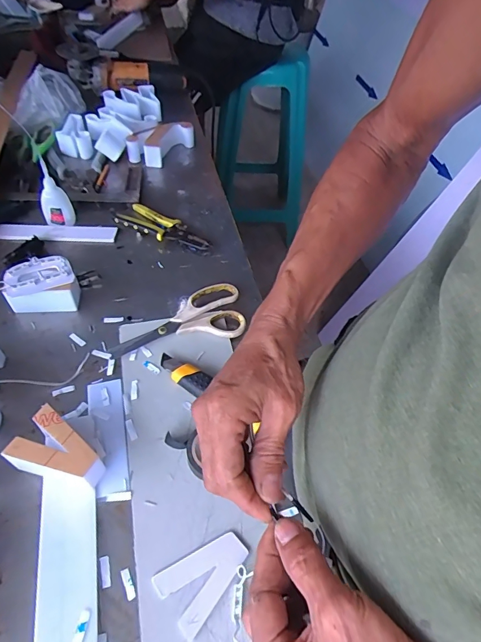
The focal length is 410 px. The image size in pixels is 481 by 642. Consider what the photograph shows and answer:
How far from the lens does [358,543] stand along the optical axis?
248mm

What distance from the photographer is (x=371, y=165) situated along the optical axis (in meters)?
0.365

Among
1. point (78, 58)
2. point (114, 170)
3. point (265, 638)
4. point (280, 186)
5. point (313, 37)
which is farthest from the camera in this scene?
point (313, 37)

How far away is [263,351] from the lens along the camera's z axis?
0.299 m

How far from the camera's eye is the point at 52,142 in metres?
0.765

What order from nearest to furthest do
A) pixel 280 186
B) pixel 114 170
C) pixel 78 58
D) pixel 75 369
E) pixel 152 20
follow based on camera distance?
pixel 75 369 < pixel 114 170 < pixel 78 58 < pixel 152 20 < pixel 280 186

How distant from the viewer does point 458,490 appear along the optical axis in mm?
204

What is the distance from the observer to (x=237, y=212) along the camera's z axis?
164.7 cm

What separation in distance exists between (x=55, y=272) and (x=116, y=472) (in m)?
0.271

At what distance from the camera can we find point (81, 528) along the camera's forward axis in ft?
1.286

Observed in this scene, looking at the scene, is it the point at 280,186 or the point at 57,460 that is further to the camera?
the point at 280,186

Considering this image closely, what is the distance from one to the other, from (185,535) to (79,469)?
0.118 meters

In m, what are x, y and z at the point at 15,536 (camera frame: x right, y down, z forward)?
(-0.213, 0.203, 0.387)

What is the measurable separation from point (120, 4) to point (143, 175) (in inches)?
28.73

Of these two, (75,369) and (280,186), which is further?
(280,186)

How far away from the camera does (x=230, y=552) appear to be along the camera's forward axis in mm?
381

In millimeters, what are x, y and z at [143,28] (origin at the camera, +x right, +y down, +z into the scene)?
(-287, -865, 1214)

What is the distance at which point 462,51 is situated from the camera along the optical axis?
9.98 inches

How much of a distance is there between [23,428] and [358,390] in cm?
37.8

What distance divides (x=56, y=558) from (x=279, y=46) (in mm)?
1374

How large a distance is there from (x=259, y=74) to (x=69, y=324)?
1094mm

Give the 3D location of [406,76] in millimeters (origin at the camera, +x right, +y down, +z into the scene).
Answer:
(123, -180, 303)

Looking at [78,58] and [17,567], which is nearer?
[17,567]
